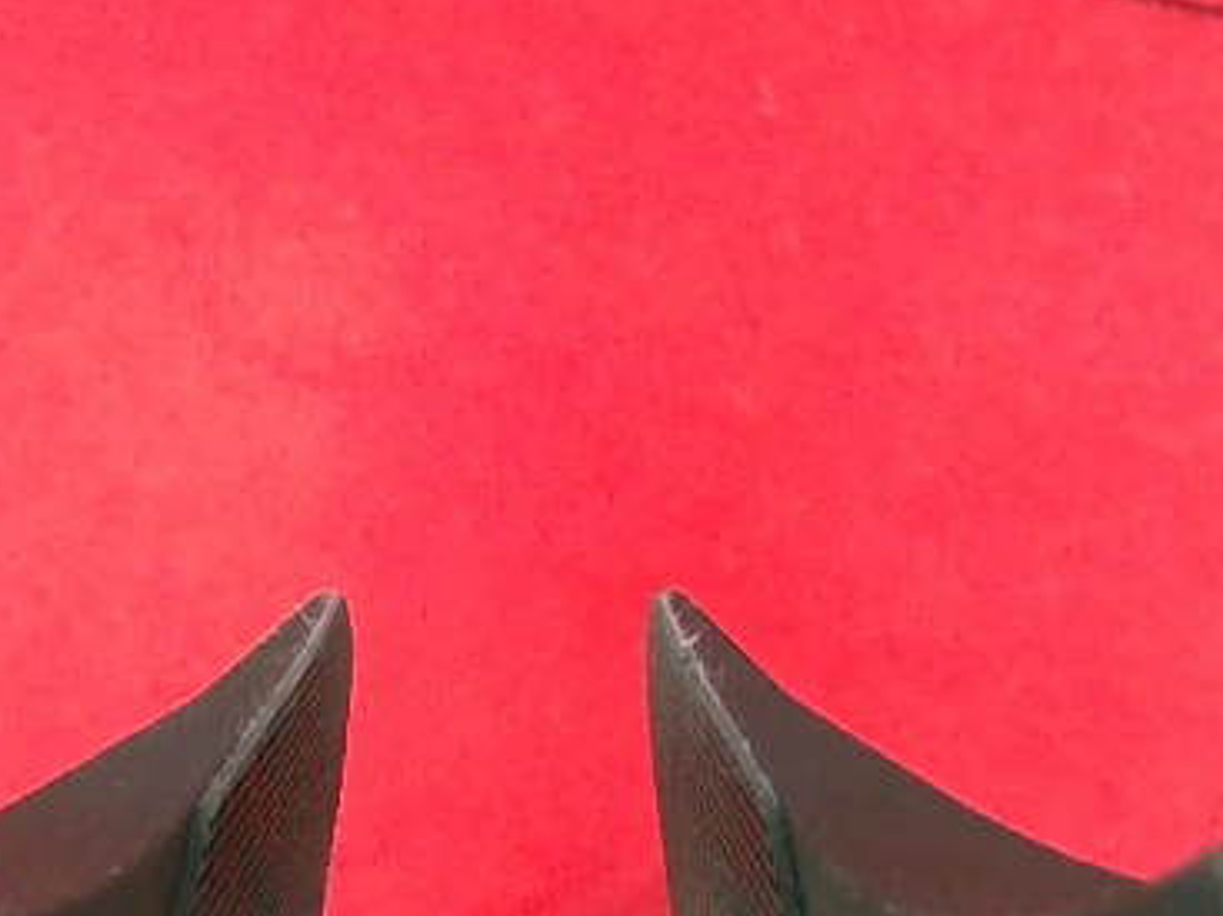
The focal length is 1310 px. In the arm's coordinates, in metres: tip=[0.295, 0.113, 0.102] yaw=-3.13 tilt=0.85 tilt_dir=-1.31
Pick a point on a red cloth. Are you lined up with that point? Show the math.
Red cloth: pixel (28, 241)
Spot straight below the gripper: (633, 534)
Gap right in the image ≈ -0.120 m
Gap up in the image ≈ 0.054 m
Image right, in the arm's axes = (cos(yaw), sin(yaw)) = (cos(-3.13), sin(-3.13)) = (-1.000, -0.012)
Image up, in the arm's axes = (-sin(yaw), cos(yaw)) = (0.012, -1.000)
Move = gap right × image right + gap up × image up = -0.120 × (-1.000, -0.012) + 0.054 × (0.012, -1.000) = (0.121, -0.053) m
Target = tip + move = (0.295, 0.113) + (0.121, -0.053) = (0.416, 0.060) m
Length of the move = √(0.121² + (-0.053)²) = 0.132 m
Lined up (within 0.02 m)? 0.132 ≥ 0.02, so no
